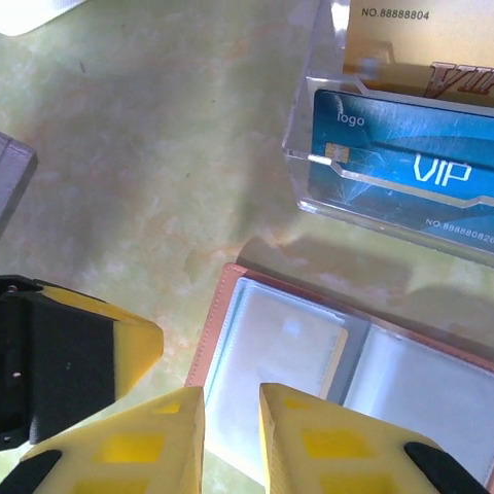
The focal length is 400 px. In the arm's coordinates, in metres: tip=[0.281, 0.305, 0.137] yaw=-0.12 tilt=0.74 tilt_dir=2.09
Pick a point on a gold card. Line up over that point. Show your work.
Gold card: pixel (475, 51)
Spot straight below the gripper: (342, 350)
Error right in the image ≈ 0.063 m
Error up in the image ≈ 0.110 m
Image right, in the arm's axes = (cos(yaw), sin(yaw)) = (cos(-0.12), sin(-0.12)) = (0.993, -0.120)
Image up, in the arm's axes = (-sin(yaw), cos(yaw)) = (0.120, 0.993)
Move = error right × image right + error up × image up = 0.063 × (0.993, -0.120) + 0.110 × (0.120, 0.993) = (0.076, 0.102) m
Target = tip + move = (0.281, 0.305) + (0.076, 0.102) = (0.357, 0.407) m
Distance to move = √(0.076² + 0.102²) = 0.127 m
Lined up before the move (within 0.02 m)? 0.127 ≥ 0.02, so no
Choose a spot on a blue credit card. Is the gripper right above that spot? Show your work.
Blue credit card: pixel (460, 154)
Spot straight below the gripper: (342, 350)
Error right in the image ≈ 0.055 m
Error up in the image ≈ 0.077 m
Image right, in the arm's axes = (cos(yaw), sin(yaw)) = (cos(-0.12), sin(-0.12)) = (0.993, -0.120)
Image up, in the arm's axes = (-sin(yaw), cos(yaw)) = (0.120, 0.993)
Move = error right × image right + error up × image up = 0.055 × (0.993, -0.120) + 0.077 × (0.120, 0.993) = (0.064, 0.070) m
Target = tip + move = (0.281, 0.305) + (0.064, 0.070) = (0.345, 0.375) m
Distance to move = √(0.064² + 0.070²) = 0.095 m
Lined up (within 0.02 m)? 0.095 ≥ 0.02, so no
